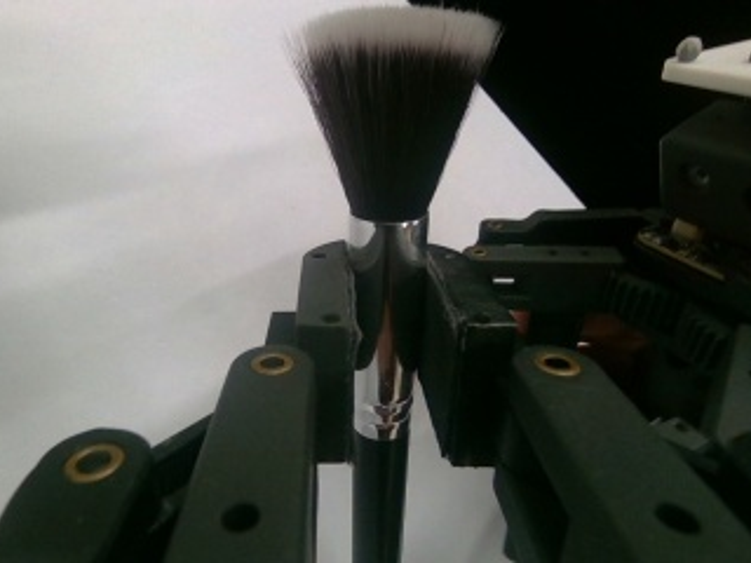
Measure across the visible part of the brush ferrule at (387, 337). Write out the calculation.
Actual size ≈ 4.0 cm
Edges: (387, 224), (387, 439)
Size in pixels = 439 - 224 = 215 px
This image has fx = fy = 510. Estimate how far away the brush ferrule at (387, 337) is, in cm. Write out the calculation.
Depth = focal length · actual size / size in pixels = 510 · 4.0 / 215 = 9.5 cm
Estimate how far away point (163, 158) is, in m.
0.210
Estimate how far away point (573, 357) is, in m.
0.075
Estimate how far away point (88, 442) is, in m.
0.061
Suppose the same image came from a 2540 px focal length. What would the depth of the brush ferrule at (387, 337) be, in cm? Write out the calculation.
Depth = focal length · actual size / size in pixels = 2540 · 4.0 / 215 = 47.3 cm
